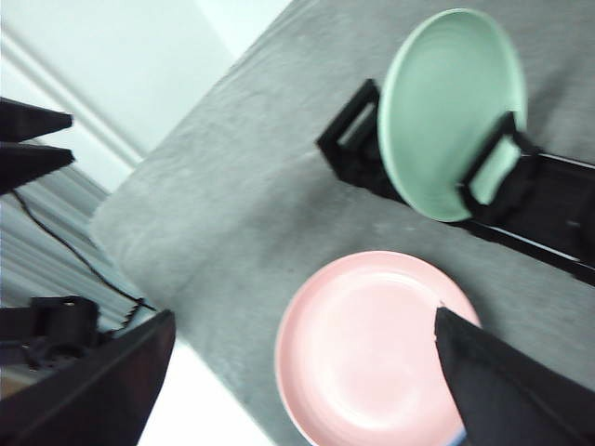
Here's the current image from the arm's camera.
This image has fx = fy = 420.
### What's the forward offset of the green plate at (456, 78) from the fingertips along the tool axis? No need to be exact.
Something like 13 in.

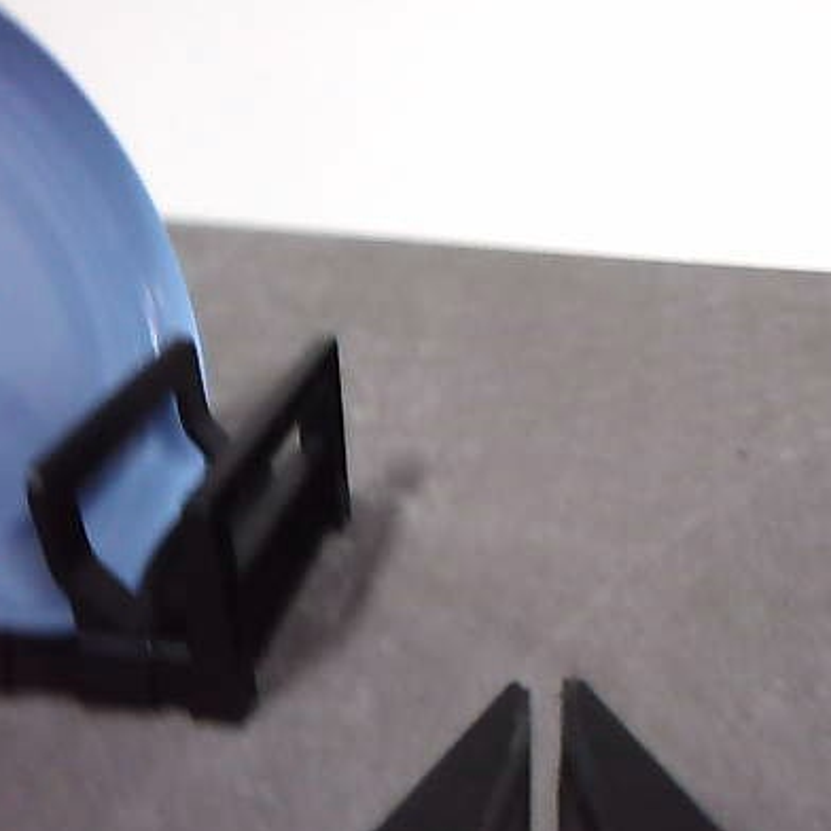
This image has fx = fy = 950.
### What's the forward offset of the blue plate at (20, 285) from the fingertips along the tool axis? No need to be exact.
Something like 9 in.

